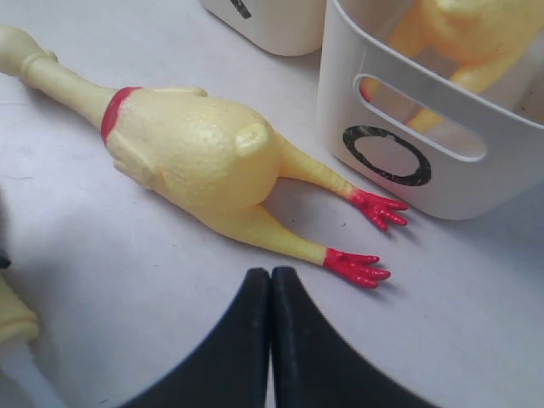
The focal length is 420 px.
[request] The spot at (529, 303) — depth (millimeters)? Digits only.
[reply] 297
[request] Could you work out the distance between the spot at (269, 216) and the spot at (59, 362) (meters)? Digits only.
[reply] 0.169
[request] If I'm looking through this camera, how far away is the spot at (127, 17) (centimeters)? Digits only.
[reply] 40.6
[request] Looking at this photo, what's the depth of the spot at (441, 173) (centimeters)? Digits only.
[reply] 25.9
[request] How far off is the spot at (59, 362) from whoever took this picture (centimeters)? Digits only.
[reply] 27.8
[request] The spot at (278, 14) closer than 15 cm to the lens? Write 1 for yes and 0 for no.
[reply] 0
